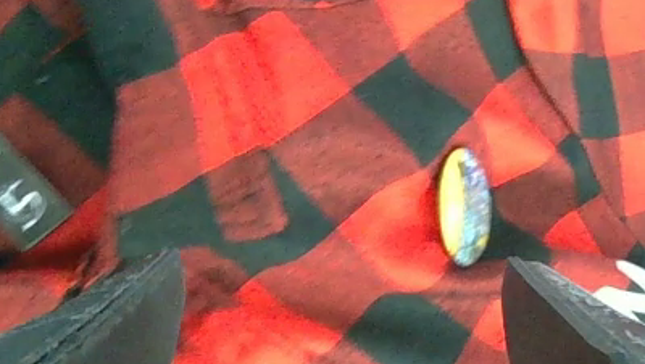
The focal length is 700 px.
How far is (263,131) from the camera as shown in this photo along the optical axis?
8.96 inches

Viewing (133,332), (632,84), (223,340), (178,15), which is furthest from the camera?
(632,84)

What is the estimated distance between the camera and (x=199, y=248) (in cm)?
22.0

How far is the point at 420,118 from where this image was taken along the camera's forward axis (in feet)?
0.846

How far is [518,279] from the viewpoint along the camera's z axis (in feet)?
0.432

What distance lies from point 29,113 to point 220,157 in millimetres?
58

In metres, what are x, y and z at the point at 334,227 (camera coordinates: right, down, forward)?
(0.004, 0.016, 0.237)

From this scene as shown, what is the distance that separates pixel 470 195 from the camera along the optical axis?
0.258m

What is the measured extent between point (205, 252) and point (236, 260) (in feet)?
0.035

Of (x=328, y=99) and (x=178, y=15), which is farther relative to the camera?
(x=328, y=99)

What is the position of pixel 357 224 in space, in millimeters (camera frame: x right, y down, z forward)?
(12, 15, 240)

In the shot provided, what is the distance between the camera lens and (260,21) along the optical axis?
0.237m

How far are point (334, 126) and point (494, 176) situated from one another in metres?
0.078

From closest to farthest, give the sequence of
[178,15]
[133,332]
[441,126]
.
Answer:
[133,332], [178,15], [441,126]

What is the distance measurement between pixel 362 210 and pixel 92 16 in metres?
0.105

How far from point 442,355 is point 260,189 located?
0.092 meters

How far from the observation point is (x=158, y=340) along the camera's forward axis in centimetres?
13.1

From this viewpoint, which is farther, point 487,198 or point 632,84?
point 632,84

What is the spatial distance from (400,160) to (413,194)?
0.042 feet

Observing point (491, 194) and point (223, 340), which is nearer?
point (223, 340)

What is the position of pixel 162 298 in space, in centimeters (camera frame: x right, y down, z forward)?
(-3.0, 2.2, 13.4)

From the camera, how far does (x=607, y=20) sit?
32.1 centimetres

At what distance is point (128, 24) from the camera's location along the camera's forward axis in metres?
0.202
